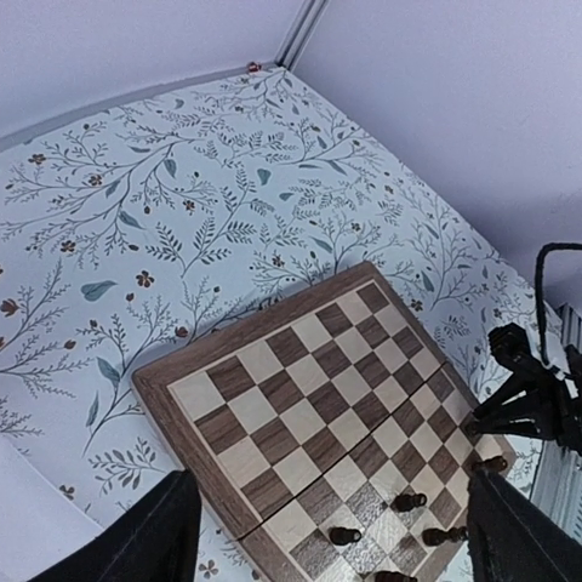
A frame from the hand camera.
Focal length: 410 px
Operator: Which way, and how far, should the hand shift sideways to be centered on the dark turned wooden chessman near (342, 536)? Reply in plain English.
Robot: In the left-right direction, the dark turned wooden chessman near (342, 536) is displaced from the claw by 7 millimetres to the right.
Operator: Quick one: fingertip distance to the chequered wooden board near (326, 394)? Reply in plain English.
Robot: The distance from the fingertips to the chequered wooden board near (326, 394) is 253 millimetres.
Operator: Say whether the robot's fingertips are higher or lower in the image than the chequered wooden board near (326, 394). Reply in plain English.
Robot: In the image, the robot's fingertips appear lower than the chequered wooden board near (326, 394).
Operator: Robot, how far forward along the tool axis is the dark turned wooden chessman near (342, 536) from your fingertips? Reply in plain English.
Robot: The forward offset of the dark turned wooden chessman near (342, 536) from the gripper's fingertips along the approach axis is 99 millimetres.
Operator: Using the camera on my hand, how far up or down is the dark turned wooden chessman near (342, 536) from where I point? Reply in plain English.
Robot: From the hand camera's perspective, the dark turned wooden chessman near (342, 536) is offset from the gripper centerline by 194 millimetres down.
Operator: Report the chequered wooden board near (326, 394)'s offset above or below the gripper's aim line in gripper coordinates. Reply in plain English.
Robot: The TCP, moving up or down in the gripper's frame to center on the chequered wooden board near (326, 394), needs to go 145 millimetres down.
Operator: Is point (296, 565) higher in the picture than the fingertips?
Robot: No.
